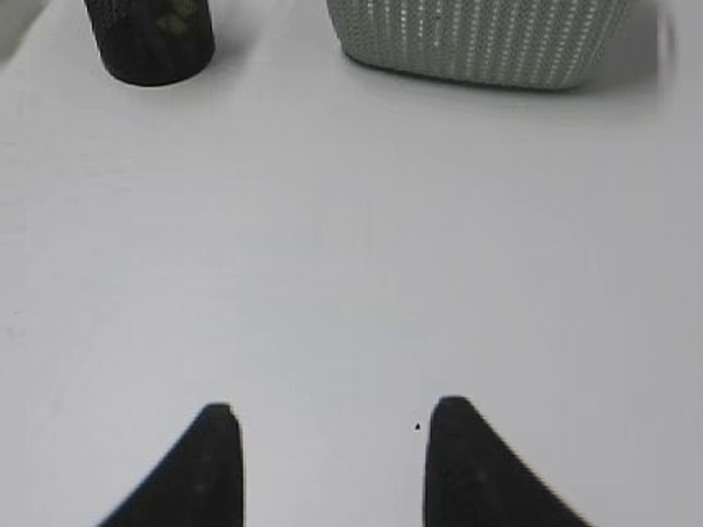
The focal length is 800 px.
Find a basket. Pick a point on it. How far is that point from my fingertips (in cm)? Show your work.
Where the fingertips would meet: pixel (336, 467), depth ≈ 12.1 cm
Basket: pixel (490, 9), depth ≈ 45.1 cm
Ahead = object depth - fingertip depth = 45.1 - 12.1 = 33.0 cm
Right of the fingertips ≈ 8.2 cm
Down from the fingertips ≈ -18.7 cm
Distance = √(ahead² + right² + down²) = √(33.0² + 8.2² + (-18.7)²) = 38.8 cm
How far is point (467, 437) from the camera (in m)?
0.10
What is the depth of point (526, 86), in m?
0.49
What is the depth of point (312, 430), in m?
0.36
